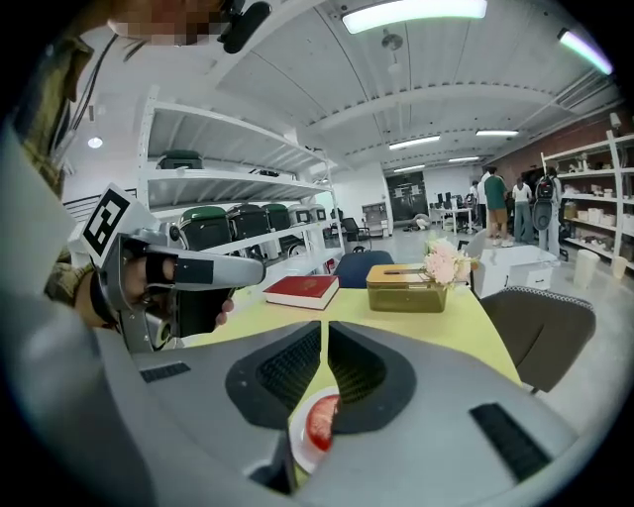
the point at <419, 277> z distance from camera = 34 centimeters
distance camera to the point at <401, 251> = 334 centimeters
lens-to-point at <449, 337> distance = 24 centimeters
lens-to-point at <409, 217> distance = 515 centimeters
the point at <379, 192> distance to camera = 505 centimeters
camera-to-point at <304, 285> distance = 57 centimeters
